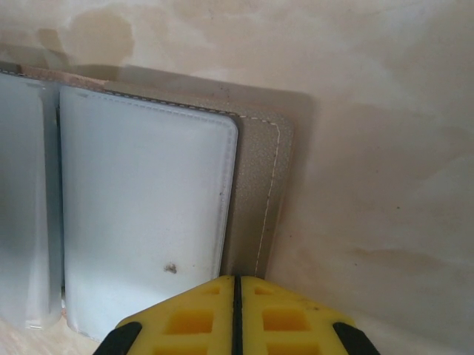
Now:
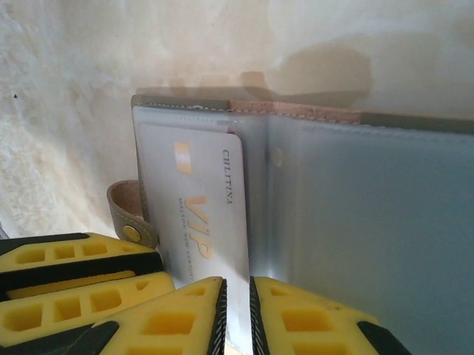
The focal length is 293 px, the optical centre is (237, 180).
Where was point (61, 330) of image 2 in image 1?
out of view
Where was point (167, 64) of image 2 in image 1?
out of view
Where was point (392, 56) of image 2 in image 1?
[143, 23]
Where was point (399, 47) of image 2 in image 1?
[147, 17]
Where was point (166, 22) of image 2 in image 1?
out of view
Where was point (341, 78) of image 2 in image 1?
[113, 38]
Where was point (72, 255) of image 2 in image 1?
out of view
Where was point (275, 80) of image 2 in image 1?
[67, 38]
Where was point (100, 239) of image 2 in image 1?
out of view
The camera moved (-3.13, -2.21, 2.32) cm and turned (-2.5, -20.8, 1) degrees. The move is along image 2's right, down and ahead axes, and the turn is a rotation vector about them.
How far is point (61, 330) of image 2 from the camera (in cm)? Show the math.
Match in image 1: out of view, so can't triangulate
Depth by eye ~ 8.7 cm
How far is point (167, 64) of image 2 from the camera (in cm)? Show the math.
Match in image 1: out of view, so can't triangulate
Depth by eye ~ 11.2 cm
